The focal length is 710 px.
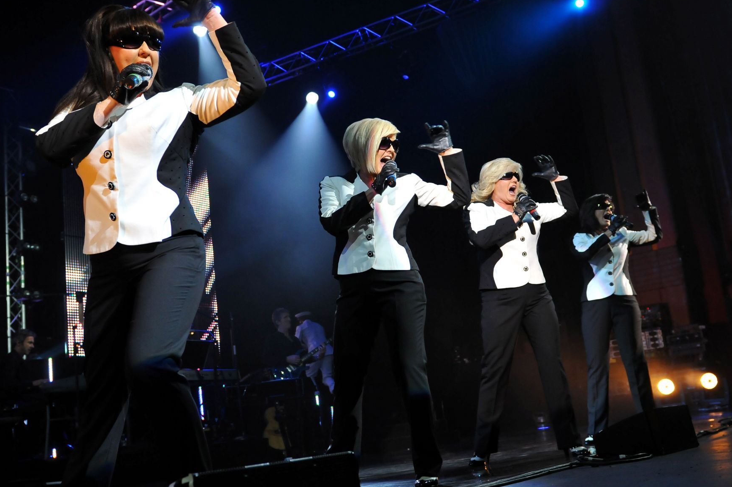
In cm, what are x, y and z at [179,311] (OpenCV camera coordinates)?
(-57, 21, 217)

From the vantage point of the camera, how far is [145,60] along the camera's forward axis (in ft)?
7.79

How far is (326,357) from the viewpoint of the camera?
31.6ft

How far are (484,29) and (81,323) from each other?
7445 mm

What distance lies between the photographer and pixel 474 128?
11.4 m

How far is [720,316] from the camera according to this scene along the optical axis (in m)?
10.3

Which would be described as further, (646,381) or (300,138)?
(300,138)

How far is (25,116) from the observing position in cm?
1171

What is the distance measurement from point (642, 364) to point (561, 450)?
3.72ft

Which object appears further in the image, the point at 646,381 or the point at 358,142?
the point at 646,381

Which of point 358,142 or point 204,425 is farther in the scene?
point 204,425

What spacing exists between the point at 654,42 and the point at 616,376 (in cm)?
529

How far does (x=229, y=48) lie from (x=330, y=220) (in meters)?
1.33

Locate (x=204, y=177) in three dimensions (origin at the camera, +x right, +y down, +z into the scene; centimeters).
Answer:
(-260, -106, 1144)

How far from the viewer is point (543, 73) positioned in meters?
11.2

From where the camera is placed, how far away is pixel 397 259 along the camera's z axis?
3.53m

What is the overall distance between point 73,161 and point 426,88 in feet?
31.3

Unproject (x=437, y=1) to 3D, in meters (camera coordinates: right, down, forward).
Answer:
(1.05, -3.55, 10.44)

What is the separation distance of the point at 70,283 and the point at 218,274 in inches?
91.4

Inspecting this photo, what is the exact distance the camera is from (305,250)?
12.2m

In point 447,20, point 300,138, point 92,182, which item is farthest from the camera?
point 300,138

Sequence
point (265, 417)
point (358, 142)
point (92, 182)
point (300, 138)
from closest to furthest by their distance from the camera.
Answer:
point (92, 182) < point (358, 142) < point (265, 417) < point (300, 138)

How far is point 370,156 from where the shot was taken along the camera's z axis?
147 inches
